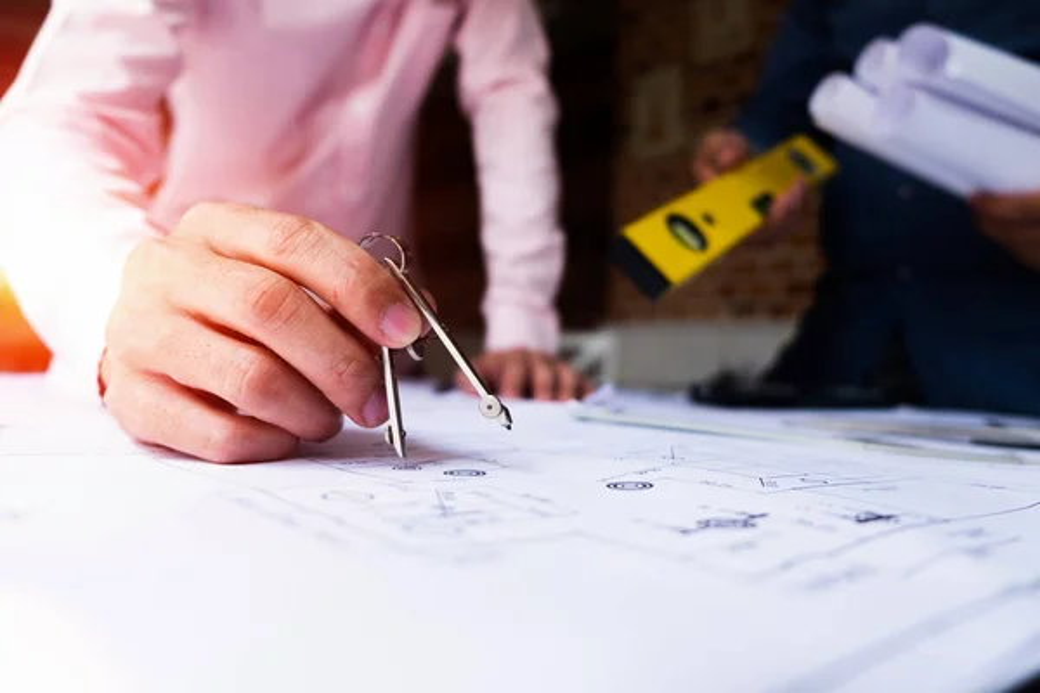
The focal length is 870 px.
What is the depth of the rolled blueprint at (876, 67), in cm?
73.8
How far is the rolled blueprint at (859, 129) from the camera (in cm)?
78.3
